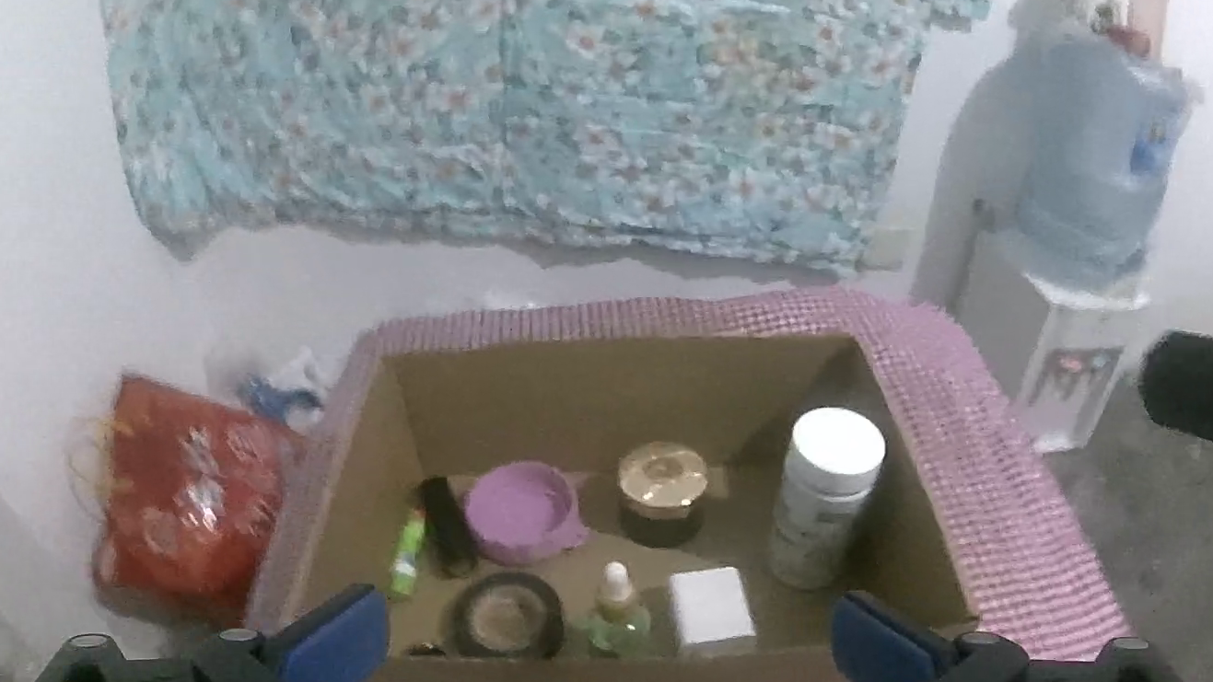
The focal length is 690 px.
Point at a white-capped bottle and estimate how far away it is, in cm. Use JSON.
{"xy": [829, 497], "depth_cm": 33.8}
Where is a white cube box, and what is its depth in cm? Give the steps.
Position in the image: (712, 609)
Endpoints: (671, 618), (749, 608)
Apparent size = √((749 − 671)² + (618 − 608)²) = 79 px
Physical size ≈ 4.3 cm
Distance from the camera = focal length × physical size / apparent size = 690 × 4.3 / 79 = 37.6 cm
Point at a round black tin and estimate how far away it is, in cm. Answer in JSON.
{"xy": [507, 615], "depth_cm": 38.3}
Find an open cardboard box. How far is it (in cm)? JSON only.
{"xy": [590, 387], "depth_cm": 42.8}
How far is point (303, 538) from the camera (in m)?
0.43
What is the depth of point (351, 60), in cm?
81.8
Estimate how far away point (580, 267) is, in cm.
109.7
